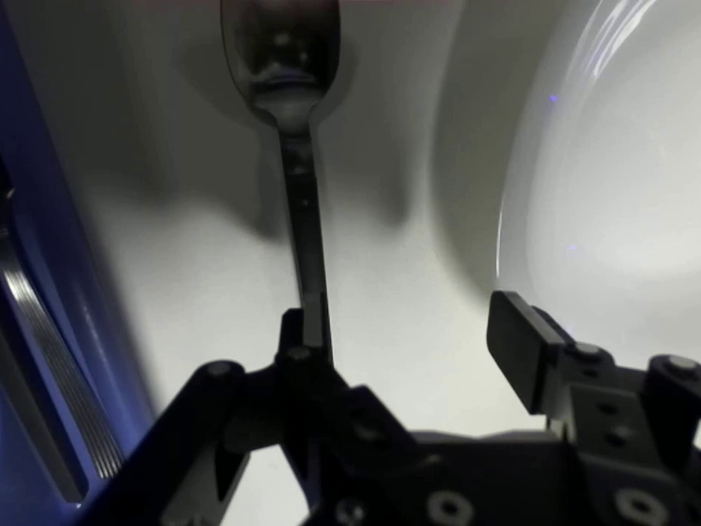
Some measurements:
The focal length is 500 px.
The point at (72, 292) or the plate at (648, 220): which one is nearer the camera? The point at (72, 292).
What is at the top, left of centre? It is a spoon.
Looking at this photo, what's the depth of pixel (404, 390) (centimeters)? 24.8cm.
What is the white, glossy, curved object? A white dish
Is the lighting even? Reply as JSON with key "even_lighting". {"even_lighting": false}
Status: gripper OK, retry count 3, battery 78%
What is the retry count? The retry count is 3.
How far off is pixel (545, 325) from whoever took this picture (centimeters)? 14.3cm.
